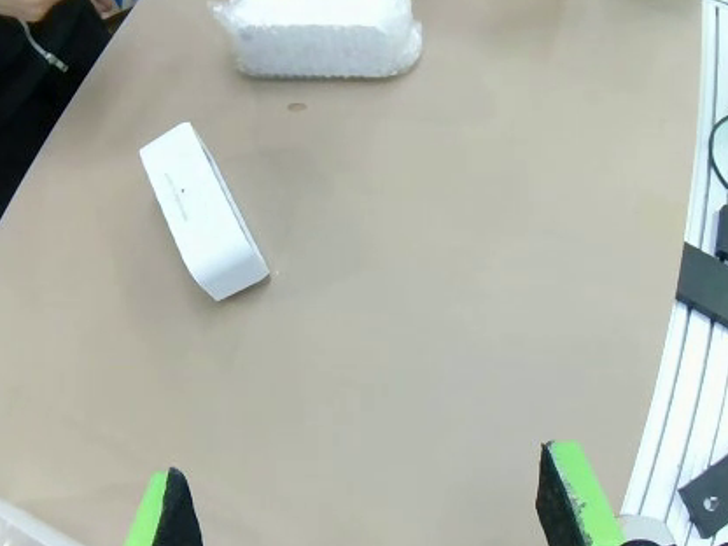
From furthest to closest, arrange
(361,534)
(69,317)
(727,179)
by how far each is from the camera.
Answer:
(727,179), (69,317), (361,534)

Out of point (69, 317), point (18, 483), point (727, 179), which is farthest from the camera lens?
point (727, 179)

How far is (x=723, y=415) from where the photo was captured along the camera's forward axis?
0.566 meters

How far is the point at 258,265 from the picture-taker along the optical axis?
465mm

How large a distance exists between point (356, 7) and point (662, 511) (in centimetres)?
54.0

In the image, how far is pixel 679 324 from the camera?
0.603 metres

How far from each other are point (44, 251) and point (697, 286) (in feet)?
2.124

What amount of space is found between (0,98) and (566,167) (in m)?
0.596

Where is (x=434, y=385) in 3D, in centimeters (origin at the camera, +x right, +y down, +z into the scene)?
(5.3, 8.3, 46.0)

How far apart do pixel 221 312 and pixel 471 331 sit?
19.6 cm

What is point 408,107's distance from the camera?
0.551 meters

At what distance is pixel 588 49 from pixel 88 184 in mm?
493

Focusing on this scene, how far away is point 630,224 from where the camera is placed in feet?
1.617

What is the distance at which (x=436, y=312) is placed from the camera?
1.575ft

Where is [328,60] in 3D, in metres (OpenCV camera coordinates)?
(-0.031, -0.189, 0.542)

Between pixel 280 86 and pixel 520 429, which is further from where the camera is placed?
pixel 280 86

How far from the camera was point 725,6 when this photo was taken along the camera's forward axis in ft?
2.533

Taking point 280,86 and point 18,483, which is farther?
point 280,86

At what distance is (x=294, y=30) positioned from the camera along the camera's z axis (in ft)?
1.670

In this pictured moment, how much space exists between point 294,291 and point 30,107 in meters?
0.438

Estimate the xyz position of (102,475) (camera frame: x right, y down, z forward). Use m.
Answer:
(-0.205, 0.159, 0.452)

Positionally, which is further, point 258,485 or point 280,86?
point 280,86

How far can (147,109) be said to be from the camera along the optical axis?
0.578m
